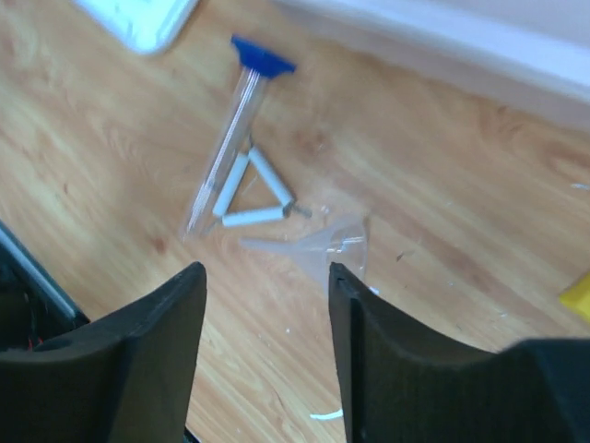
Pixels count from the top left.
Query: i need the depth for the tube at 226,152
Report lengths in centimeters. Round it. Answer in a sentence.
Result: It's 34 centimeters away.
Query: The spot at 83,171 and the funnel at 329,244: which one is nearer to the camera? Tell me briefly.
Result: The funnel at 329,244.
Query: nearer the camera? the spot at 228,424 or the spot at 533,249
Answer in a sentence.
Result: The spot at 533,249 is closer.
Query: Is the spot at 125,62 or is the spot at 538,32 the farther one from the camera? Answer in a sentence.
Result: My answer is the spot at 125,62.
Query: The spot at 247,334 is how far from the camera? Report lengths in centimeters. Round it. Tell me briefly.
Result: 34 centimeters, roughly.
